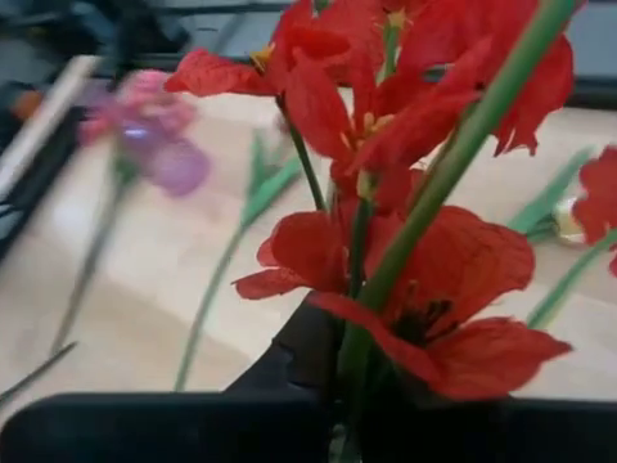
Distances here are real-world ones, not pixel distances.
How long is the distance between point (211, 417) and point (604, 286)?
33.4 cm

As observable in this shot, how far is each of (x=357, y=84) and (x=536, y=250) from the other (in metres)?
0.282

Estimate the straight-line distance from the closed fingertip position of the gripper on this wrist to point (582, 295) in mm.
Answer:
261

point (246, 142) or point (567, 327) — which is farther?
point (246, 142)

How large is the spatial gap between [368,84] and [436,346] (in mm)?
56

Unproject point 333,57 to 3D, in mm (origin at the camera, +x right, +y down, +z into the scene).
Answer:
(6, -39, 94)

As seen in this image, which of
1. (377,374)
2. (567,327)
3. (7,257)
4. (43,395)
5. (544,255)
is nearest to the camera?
(377,374)

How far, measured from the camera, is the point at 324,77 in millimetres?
90

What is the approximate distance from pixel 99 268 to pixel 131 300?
7.8 centimetres

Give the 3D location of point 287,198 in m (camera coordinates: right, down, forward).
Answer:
(-0.022, -0.034, 0.431)

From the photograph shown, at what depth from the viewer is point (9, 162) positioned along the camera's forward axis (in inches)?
27.06

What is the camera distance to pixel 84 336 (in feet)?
1.501

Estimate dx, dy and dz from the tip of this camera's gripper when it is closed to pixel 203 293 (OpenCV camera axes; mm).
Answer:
(-115, 44, 310)

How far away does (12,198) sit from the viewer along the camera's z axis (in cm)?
61.4

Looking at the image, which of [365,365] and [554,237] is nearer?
[365,365]

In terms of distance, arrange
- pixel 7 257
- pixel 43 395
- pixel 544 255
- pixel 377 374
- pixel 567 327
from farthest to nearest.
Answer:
pixel 7 257
pixel 43 395
pixel 544 255
pixel 567 327
pixel 377 374

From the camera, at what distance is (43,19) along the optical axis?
2.017 metres

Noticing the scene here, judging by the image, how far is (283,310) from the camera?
14.83 inches

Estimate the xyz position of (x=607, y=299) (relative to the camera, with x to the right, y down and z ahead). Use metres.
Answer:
(0.205, 0.046, 0.286)

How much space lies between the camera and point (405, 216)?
80 millimetres

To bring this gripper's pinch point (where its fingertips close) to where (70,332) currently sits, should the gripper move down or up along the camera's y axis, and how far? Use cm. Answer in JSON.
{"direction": "down", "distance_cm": 9.6}

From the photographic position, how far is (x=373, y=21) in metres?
0.097

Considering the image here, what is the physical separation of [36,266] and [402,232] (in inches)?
23.90

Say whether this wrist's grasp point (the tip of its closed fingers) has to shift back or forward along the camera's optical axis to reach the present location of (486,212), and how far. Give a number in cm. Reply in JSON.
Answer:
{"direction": "forward", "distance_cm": 23.5}

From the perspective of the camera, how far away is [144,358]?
412 mm

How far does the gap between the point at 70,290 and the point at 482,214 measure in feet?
1.542

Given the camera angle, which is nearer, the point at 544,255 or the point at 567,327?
the point at 567,327
